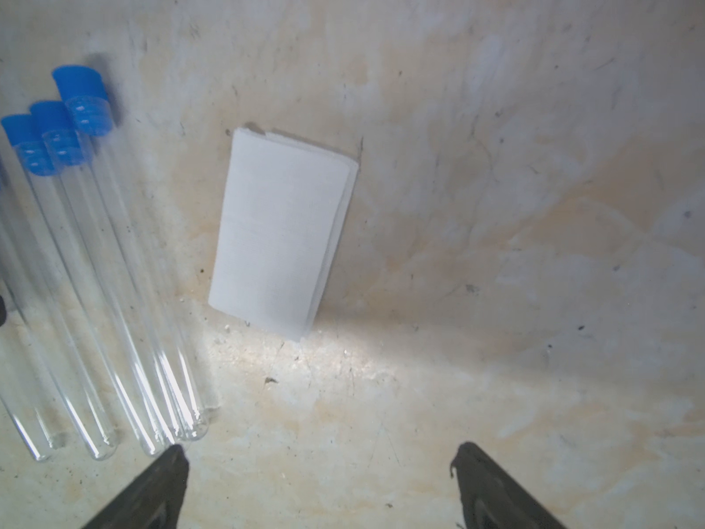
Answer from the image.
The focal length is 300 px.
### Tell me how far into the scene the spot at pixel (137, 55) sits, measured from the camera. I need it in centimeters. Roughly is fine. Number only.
12

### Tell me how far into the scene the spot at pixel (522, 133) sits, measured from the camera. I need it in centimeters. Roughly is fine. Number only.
11

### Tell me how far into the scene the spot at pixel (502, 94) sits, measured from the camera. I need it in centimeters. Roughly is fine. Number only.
11

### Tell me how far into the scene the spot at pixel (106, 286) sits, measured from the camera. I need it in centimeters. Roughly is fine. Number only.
14

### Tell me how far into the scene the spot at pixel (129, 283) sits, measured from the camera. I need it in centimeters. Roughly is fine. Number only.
13

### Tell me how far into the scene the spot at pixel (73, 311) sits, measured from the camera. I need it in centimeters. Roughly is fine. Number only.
14

